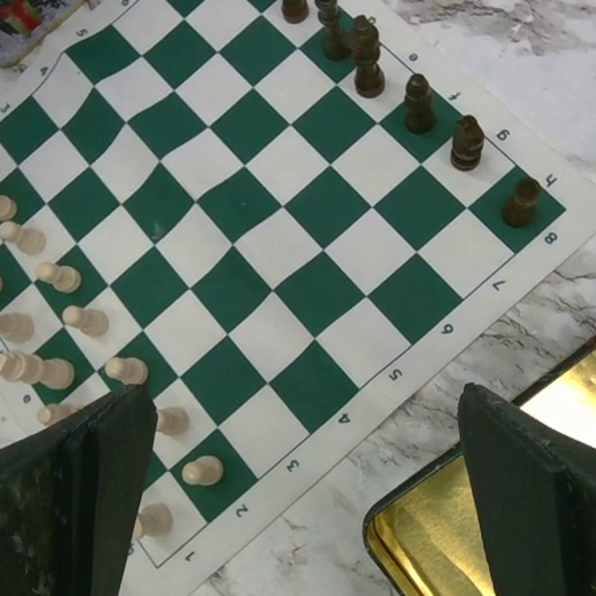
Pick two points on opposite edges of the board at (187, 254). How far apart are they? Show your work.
True span ≈ 33.2 cm
Opposite edges: (13, 411), (425, 43)
Span in the image = sqrt((425 - 13)^2 + (411 - 43)^2) = 552 px
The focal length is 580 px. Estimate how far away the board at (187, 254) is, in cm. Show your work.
Distance from the camera = focal length * true span / span in the image = 580 * 33.2 / 552 = 34.9 cm
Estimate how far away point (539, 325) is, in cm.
30.4
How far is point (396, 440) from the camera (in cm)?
30.5
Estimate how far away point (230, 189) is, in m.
0.35
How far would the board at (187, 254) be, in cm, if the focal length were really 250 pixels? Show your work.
Distance from the camera = focal length * true span / span in the image = 250 * 33.2 / 552 = 15.0 cm
